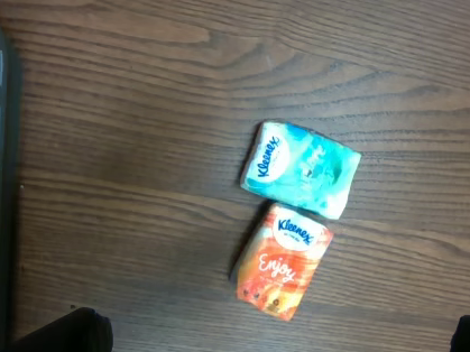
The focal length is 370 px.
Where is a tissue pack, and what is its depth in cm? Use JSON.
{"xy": [302, 166], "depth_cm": 25.7}
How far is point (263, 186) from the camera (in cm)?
25.7
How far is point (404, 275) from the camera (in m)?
0.307
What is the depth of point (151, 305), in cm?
28.1
